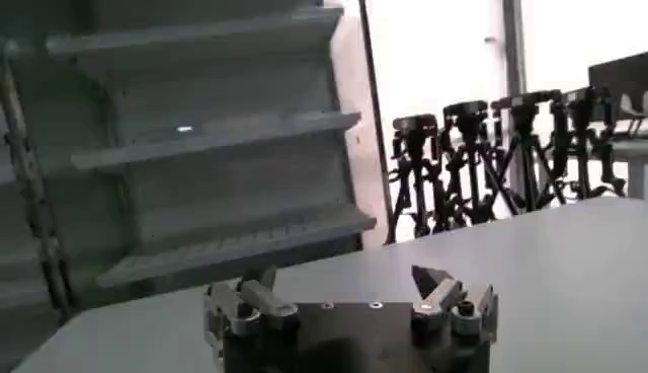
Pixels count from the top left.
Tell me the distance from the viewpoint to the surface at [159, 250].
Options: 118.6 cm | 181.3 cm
118.6 cm
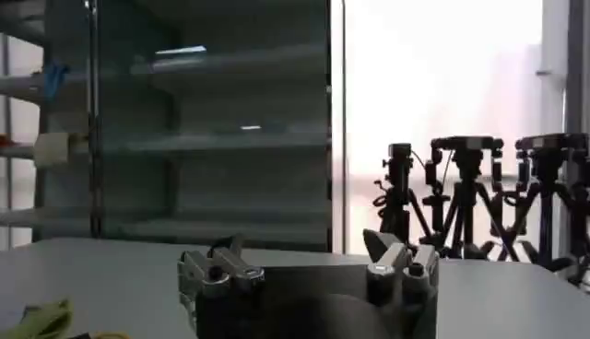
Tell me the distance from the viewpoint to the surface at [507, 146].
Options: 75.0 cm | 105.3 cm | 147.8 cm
147.8 cm
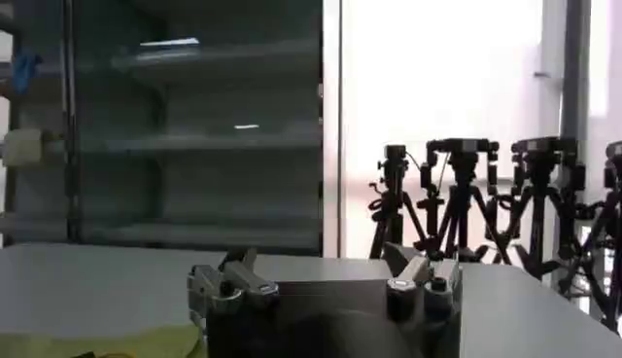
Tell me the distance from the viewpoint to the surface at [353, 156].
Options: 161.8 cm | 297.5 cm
161.8 cm
